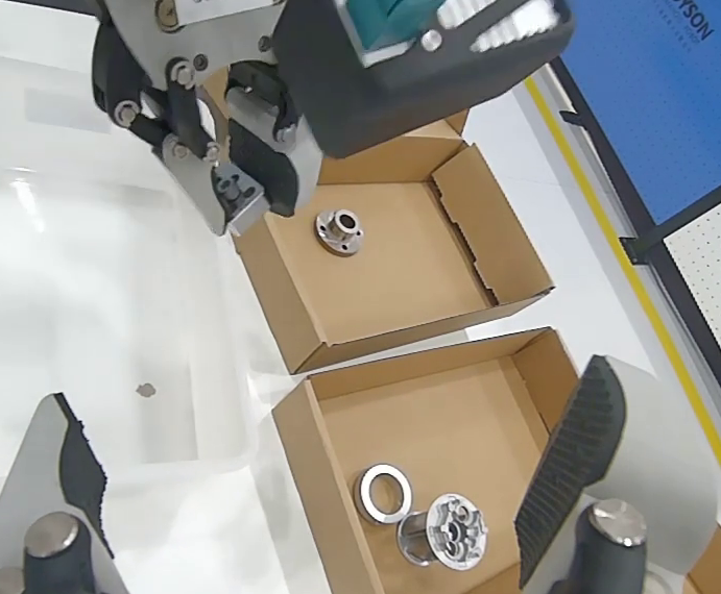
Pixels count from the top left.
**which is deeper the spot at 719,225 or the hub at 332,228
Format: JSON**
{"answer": "spot at 719,225"}

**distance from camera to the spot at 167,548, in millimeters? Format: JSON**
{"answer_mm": 323}

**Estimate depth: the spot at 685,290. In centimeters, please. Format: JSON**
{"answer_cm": 147.3}

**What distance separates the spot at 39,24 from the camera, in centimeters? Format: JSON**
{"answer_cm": 46.1}

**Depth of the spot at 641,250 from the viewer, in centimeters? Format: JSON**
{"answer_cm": 156.1}

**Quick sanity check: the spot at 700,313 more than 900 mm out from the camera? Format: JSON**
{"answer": true}

